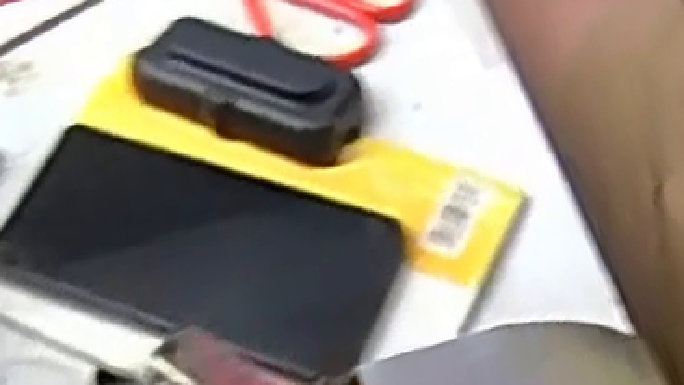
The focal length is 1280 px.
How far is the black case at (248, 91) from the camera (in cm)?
57.9
